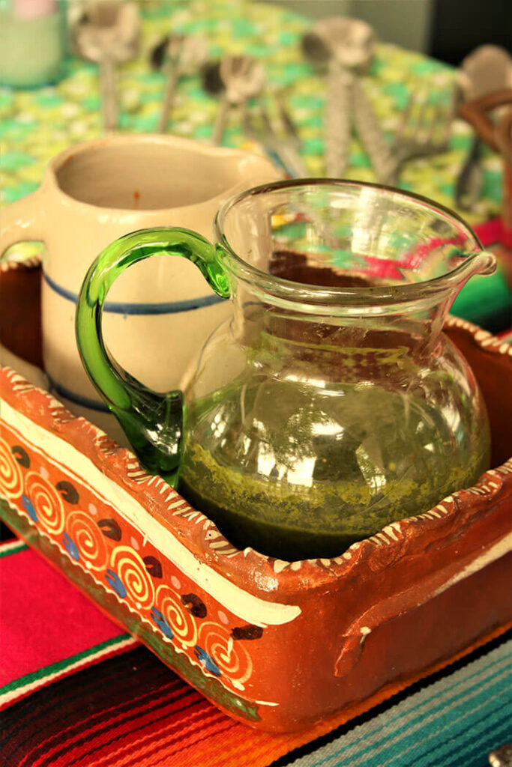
What's the grasp width for the green glass handle at x=115, y=381?
Answer: 7.5 centimeters.
Distance from camera: which is greater, the green glass handle at x=115, y=381 or the blurred fork at x=420, y=133?
Answer: The blurred fork.
What is the maximum extent of the green glass handle at x=115, y=381?
Answer: 11.5 centimeters.
Is the glass pitcher at x=309, y=366's width under 9.8 centimeters?
Answer: No.
